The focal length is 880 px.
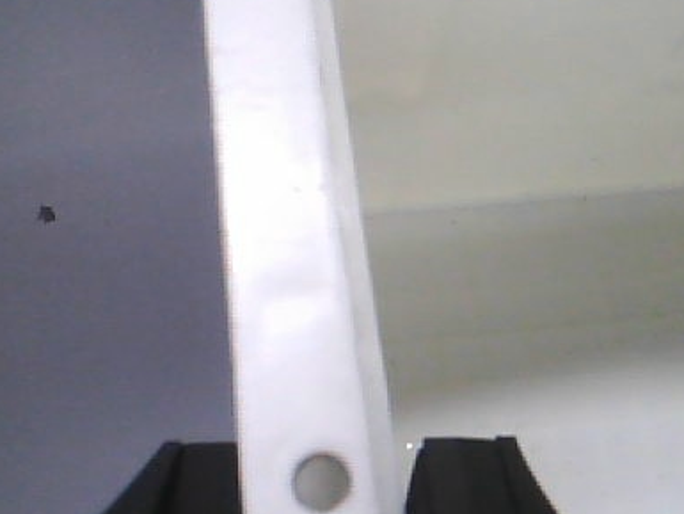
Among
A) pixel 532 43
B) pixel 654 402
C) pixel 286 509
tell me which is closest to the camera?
pixel 286 509

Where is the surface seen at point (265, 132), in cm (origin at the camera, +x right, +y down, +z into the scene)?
(-0.9, -1.5, 10.6)

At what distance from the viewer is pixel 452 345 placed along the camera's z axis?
33.3cm

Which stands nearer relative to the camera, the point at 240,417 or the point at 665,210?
the point at 240,417

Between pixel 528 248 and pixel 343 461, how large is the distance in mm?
266

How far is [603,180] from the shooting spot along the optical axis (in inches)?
12.63

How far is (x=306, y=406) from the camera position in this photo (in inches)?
3.55

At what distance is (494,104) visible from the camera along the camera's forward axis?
0.271m

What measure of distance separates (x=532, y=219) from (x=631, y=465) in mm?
100

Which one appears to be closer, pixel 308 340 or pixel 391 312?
pixel 308 340

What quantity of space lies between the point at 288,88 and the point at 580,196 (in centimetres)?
24.3

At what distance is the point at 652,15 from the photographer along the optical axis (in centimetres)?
22.6

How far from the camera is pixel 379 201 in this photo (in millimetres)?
346

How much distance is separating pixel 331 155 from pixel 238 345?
1.05 inches

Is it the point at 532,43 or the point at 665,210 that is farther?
the point at 665,210

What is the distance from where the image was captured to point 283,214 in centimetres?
10.3

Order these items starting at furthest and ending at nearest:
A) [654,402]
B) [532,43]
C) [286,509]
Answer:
[654,402], [532,43], [286,509]

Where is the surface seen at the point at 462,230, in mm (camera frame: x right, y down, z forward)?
(48, -11, 350)

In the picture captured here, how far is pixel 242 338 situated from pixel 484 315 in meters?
0.250

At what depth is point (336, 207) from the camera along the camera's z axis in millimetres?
104

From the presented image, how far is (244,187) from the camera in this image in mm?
103

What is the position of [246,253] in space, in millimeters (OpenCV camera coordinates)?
(-11, 0, 100)

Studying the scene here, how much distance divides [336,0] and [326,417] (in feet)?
0.489
